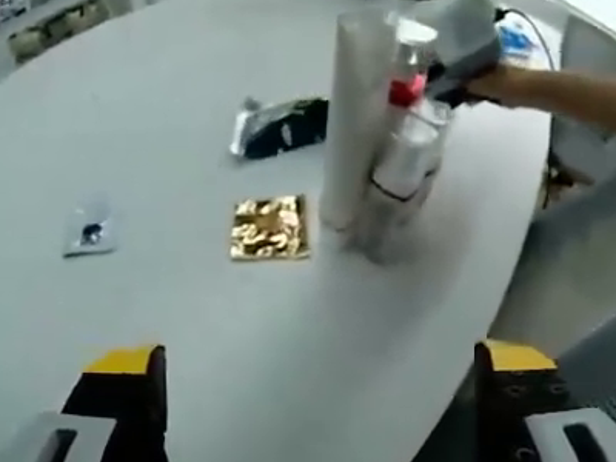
Pushing the upright bottles to the gold packet moves it, in depth from the camera, farther
The gold packet is placed, relative to the upright bottles, to the left in this shot.
Toward the upright bottles, the gold packet must move in the image in this vertical direction: up.
